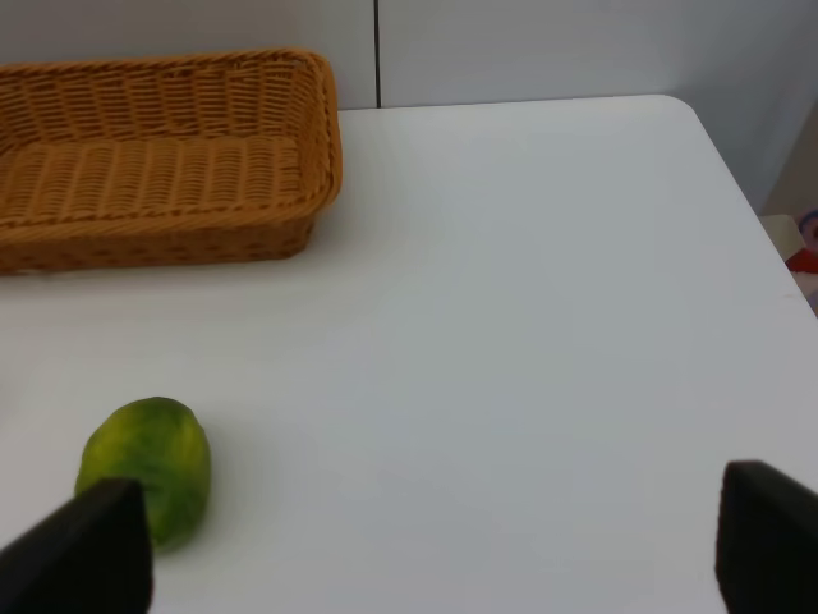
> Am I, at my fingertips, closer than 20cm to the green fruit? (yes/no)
no
